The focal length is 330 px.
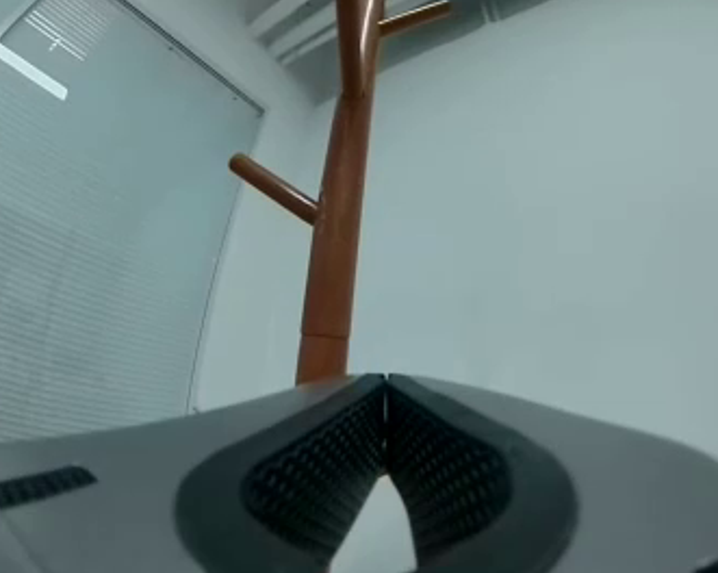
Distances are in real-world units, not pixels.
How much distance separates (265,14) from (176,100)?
0.565m

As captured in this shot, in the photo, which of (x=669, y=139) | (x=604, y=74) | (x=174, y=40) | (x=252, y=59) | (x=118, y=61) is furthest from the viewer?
(x=252, y=59)

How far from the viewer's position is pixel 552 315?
71.1 centimetres

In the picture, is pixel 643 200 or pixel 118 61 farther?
pixel 118 61

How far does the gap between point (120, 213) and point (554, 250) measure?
1.233 m

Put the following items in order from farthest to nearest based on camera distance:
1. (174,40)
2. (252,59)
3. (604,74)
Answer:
(252,59) > (174,40) > (604,74)

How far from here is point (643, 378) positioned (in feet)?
1.845

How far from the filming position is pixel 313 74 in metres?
1.475

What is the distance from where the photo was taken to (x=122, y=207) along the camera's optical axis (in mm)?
885

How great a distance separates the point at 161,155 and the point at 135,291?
45.5 centimetres

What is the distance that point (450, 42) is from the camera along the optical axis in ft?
3.477

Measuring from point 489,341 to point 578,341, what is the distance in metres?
0.213

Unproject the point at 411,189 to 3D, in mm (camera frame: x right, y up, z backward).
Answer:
(171, 316, -1038)

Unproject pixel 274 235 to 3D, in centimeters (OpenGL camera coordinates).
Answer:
(-34.3, 19.9, -129.9)

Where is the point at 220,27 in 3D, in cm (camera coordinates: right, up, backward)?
(-61.6, 105.8, -106.4)

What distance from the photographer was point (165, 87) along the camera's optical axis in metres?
0.944

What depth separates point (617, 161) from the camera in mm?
648

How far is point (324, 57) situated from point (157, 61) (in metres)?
0.954

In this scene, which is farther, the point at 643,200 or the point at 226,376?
the point at 226,376

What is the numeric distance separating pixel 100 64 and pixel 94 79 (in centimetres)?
6.3

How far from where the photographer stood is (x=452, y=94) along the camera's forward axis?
100.6 cm

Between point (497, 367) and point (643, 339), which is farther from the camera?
point (497, 367)

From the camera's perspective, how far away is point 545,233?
74.8 centimetres
